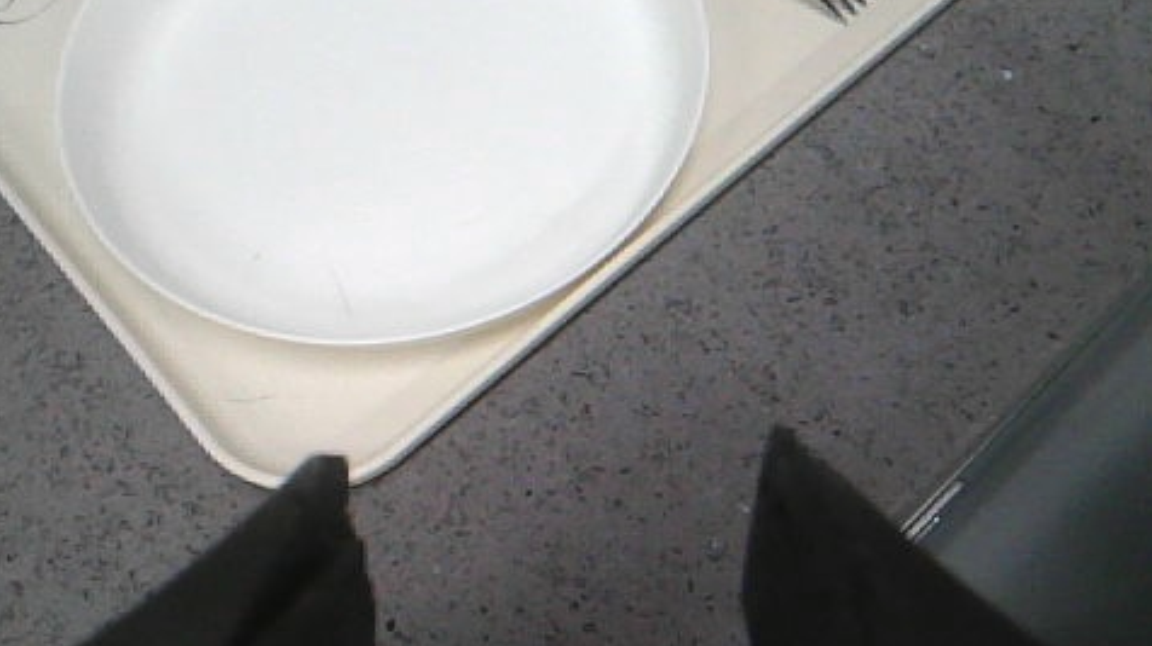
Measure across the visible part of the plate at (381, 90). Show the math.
Physical size ≈ 18.3 cm
Edges: (59, 84), (705, 84)
Apparent size = 705 - 59 = 646 px
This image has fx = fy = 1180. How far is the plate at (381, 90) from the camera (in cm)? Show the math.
Distance from the camera = focal length · physical size / apparent size = 1180 · 18.3 / 646 = 33.4 cm
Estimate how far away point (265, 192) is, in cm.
33.6
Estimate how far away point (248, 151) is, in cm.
34.3
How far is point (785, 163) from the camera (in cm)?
33.8
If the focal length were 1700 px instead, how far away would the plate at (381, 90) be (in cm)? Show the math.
Distance from the camera = focal length · physical size / apparent size = 1700 · 18.3 / 646 = 48.2 cm
